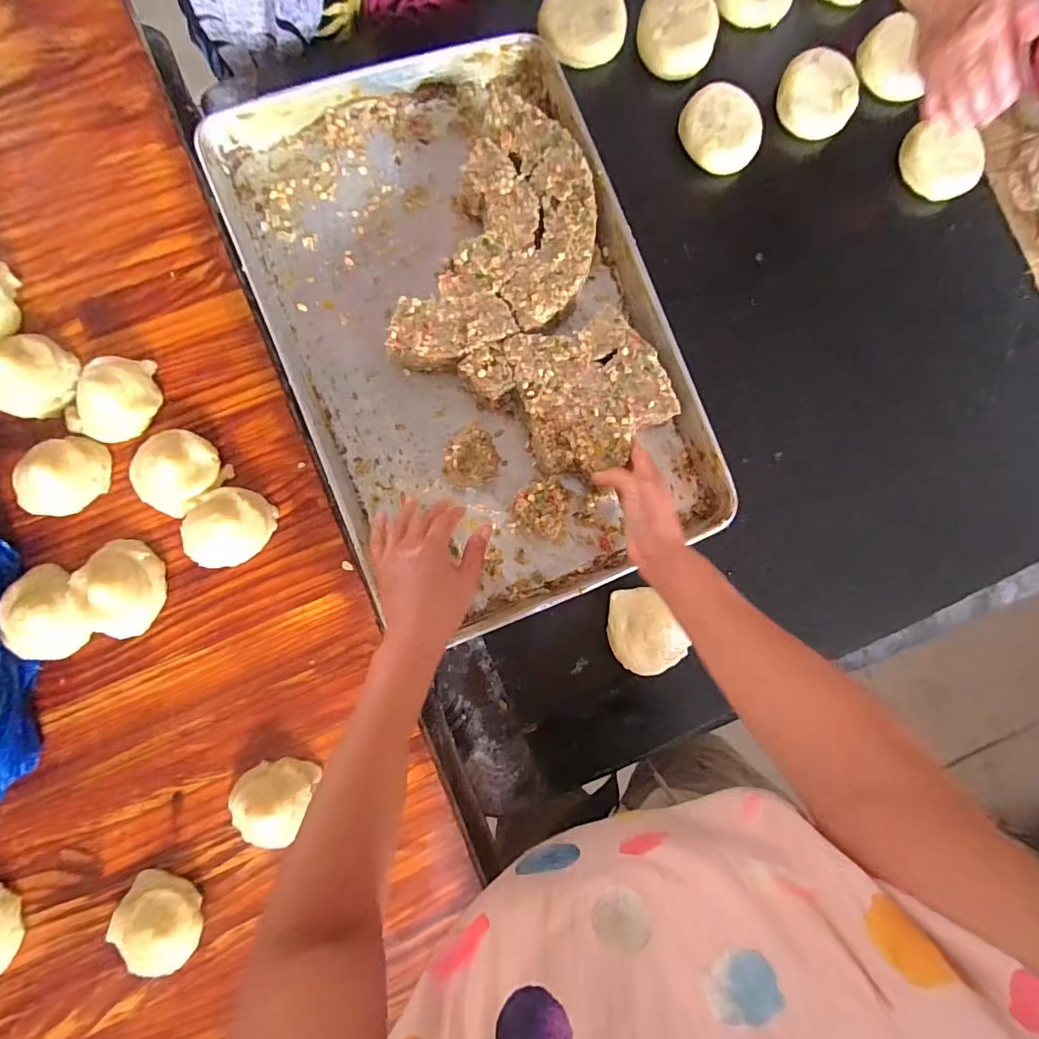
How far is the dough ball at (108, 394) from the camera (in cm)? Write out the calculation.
Edges: (66, 408), (161, 408)
Real size ≈ 9.4 cm
Size in pixels = 161 - 66 = 95 px
Focal length ≈ 490 px
Distance = focal length * real size / size in pixels = 490 * 9.4 / 95 = 48.5 cm
